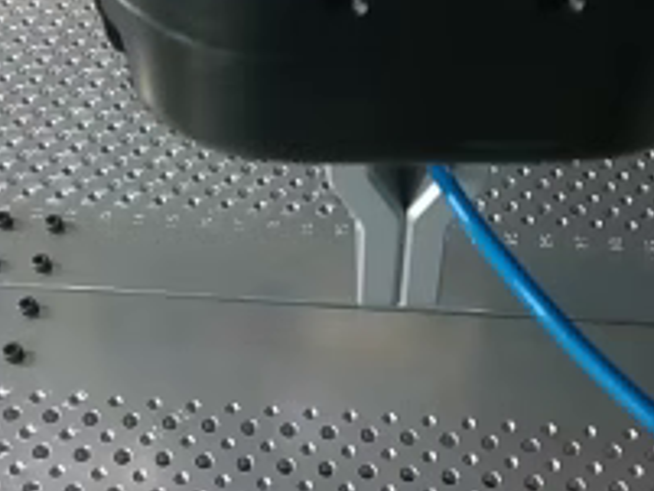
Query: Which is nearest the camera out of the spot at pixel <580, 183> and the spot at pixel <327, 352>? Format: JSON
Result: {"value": "spot at pixel <327, 352>"}
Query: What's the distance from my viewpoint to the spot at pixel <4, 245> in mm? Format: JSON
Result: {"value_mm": 566}
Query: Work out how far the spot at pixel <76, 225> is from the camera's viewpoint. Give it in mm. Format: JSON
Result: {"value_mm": 577}
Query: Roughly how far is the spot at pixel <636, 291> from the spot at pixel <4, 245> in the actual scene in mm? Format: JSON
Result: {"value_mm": 358}
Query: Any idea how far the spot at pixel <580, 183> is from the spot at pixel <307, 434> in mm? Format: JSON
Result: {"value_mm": 240}
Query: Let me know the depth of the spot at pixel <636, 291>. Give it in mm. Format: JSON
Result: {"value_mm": 554}
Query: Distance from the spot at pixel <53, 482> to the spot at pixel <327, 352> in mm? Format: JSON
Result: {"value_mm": 151}
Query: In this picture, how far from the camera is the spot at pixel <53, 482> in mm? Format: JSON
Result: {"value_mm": 473}
